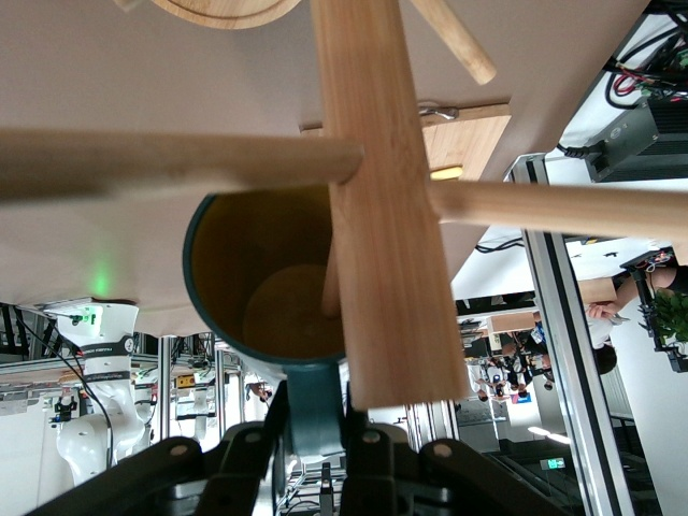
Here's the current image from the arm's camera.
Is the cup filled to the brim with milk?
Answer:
No, it isn't.
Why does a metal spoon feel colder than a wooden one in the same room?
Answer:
Metal conducts heat away from your hand faster than wood does.
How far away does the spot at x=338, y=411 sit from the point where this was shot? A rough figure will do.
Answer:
13 centimetres
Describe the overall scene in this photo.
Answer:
The view appears upside down, with a tabletop across the top and a black gripper at the bottom beside a teal mug. A wooden stand with rounded pegs crosses the foreground. Behind it are a white robot arm, metal framing, cables and several people in a busy indoor workspace.
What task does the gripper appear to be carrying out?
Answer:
Hanging a mug on a wooden rack, or taking it off
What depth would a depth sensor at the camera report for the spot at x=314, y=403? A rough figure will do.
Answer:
13 centimetres
